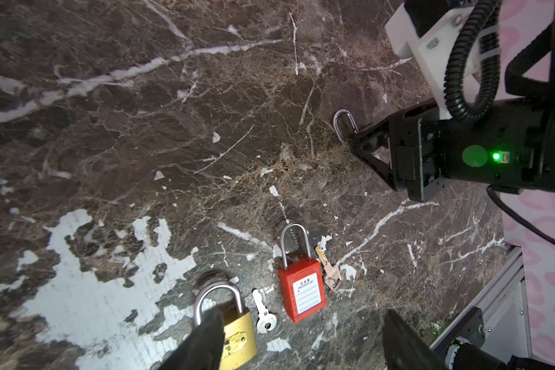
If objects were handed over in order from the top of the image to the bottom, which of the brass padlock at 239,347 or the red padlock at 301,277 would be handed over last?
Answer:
the brass padlock
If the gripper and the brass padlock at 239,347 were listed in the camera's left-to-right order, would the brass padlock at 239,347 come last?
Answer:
no
